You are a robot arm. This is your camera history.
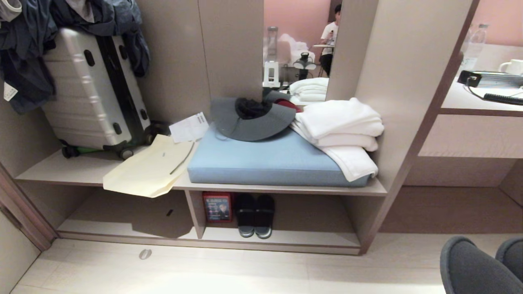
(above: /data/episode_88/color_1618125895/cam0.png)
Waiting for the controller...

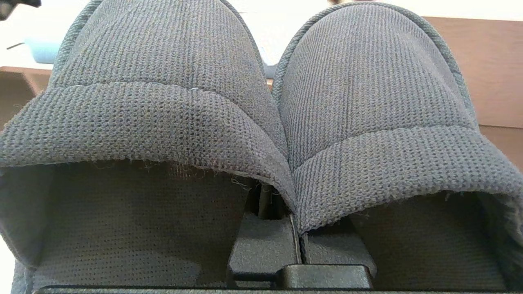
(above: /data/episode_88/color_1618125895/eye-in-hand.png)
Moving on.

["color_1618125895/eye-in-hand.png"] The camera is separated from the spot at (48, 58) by 66.9 cm.
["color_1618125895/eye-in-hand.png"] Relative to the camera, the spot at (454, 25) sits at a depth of 51.5 cm.
